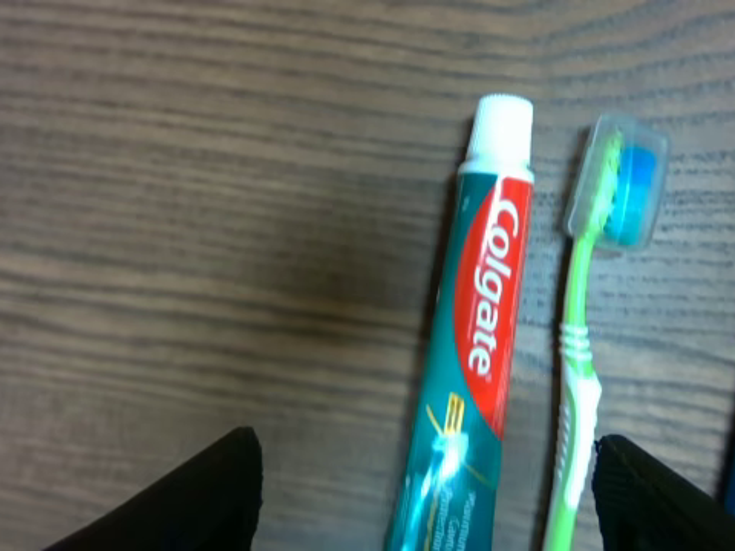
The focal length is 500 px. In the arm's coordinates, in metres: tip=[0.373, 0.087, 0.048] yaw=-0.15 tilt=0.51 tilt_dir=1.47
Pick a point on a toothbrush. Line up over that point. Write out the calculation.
Toothbrush: at (616, 199)
Where the gripper would land: (432, 408)
Offset right in the picture ≈ 0.049 m
Offset up in the picture ≈ 0.056 m
Picture right, in the arm's axes = (cos(yaw), sin(yaw)) = (cos(-0.15), sin(-0.15)) = (0.989, -0.149)
Picture up, in the arm's axes = (-sin(yaw), cos(yaw)) = (0.149, 0.989)
Move = offset right × picture right + offset up × picture up = 0.049 × (0.989, -0.149) + 0.056 × (0.149, 0.989) = (0.057, 0.048) m
Target = tip + move = (0.373, 0.087) + (0.057, 0.048) = (0.430, 0.135) m
Length of the move = √(0.057² + 0.048²) = 0.075 m
Lined up before the move (within 0.02 m)? 0.075 ≥ 0.02, so no
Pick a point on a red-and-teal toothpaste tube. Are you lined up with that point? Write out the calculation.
Red-and-teal toothpaste tube: at (446, 504)
Where the gripper would land: (432, 408)
Offset right in the picture ≈ 0.004 m
Offset up in the picture ≈ -0.027 m
Picture right, in the arm's axes = (cos(yaw), sin(yaw)) = (cos(-0.15), sin(-0.15)) = (0.989, -0.149)
Picture up, in the arm's axes = (-sin(yaw), cos(yaw)) = (0.149, 0.989)
Move = offset right × picture right + offset up × picture up = 0.004 × (0.989, -0.149) + (-0.027) × (0.149, 0.989) = (0.000, -0.027) m
Target = tip + move = (0.373, 0.087) + (0.000, -0.027) = (0.373, 0.060) m
Length of the move = √(0.000² + (-0.027)²) = 0.027 m
Lined up (within 0.02 m)? 0.027 ≥ 0.02, so no
